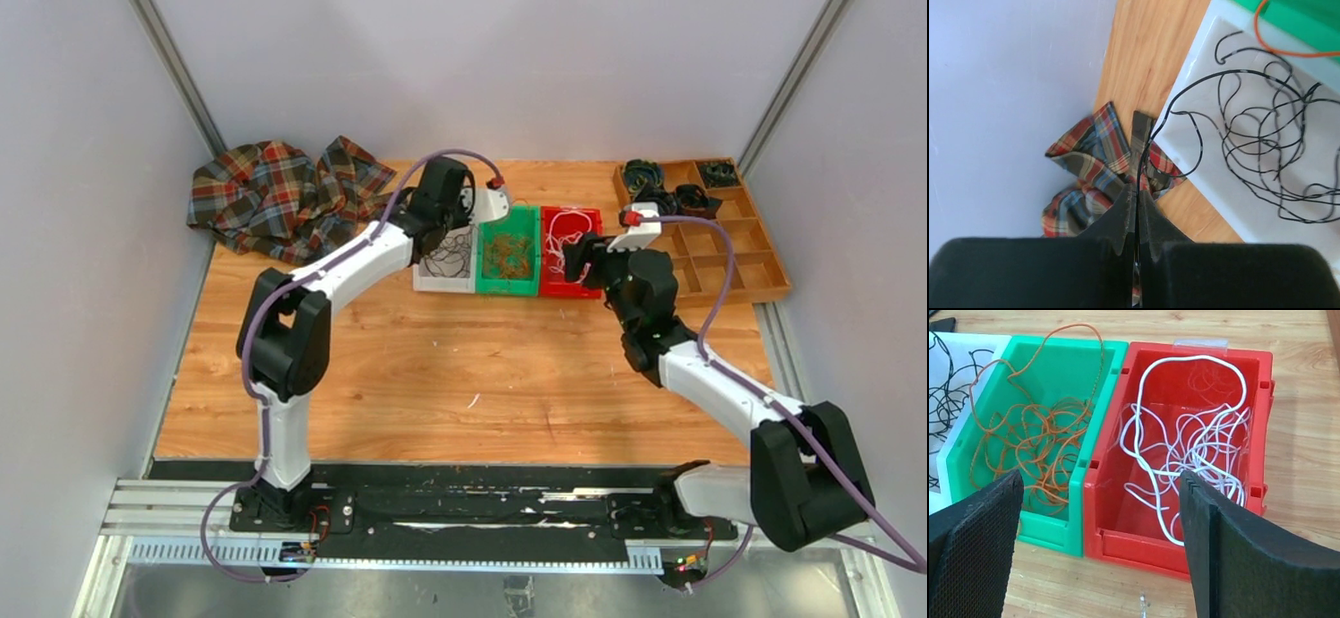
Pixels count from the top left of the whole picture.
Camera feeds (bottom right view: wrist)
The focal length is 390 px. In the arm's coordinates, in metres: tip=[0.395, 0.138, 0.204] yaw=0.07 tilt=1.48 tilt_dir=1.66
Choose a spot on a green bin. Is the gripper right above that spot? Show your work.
Green bin: pixel (1050, 527)
Spot straight below the gripper: (1157, 591)
Error right in the picture: about -0.077 m
Error up in the picture: about 0.042 m
Picture right, in the arm's axes = (cos(yaw), sin(yaw)) = (cos(0.07), sin(0.07)) = (0.998, 0.070)
Picture up, in the arm's axes = (-sin(yaw), cos(yaw)) = (-0.070, 0.998)
Move = error right * picture right + error up * picture up = -0.077 * (0.998, 0.070) + 0.042 * (-0.070, 0.998) = (-0.080, 0.037) m
Target = tip + move = (0.395, 0.138) + (-0.080, 0.037) = (0.315, 0.175) m
Distance to move = sqrt((-0.080)^2 + 0.037^2) = 0.088 m
Lined up (within 0.02 m)? 0.088 >= 0.02, so no
